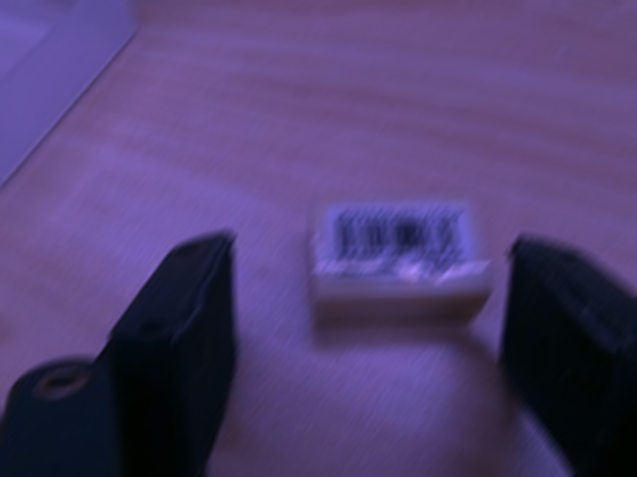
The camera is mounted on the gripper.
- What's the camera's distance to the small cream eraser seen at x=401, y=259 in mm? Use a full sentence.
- The distance between the lens and the small cream eraser seen at x=401, y=259 is 106mm.
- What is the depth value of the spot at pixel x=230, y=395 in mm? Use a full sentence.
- The estimated depth of the spot at pixel x=230, y=395 from the camera is 105mm.
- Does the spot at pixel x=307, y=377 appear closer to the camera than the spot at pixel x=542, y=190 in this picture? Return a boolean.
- true
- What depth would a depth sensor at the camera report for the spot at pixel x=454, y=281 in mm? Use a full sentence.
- The range from the camera to the spot at pixel x=454, y=281 is 94mm.
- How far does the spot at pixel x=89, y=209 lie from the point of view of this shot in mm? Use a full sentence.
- The estimated depth of the spot at pixel x=89, y=209 from the camera is 125mm.
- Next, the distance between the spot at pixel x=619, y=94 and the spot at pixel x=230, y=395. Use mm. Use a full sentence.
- Going straight from the spot at pixel x=619, y=94 to the spot at pixel x=230, y=395 covers 123mm.
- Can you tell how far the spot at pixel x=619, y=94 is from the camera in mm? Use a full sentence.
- The distance between the lens and the spot at pixel x=619, y=94 is 149mm.
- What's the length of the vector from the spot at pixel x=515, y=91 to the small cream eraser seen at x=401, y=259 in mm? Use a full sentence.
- As the crow flies, the spot at pixel x=515, y=91 to the small cream eraser seen at x=401, y=259 is 69mm.
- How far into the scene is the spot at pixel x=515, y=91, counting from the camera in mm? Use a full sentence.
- The estimated depth of the spot at pixel x=515, y=91 from the camera is 148mm.
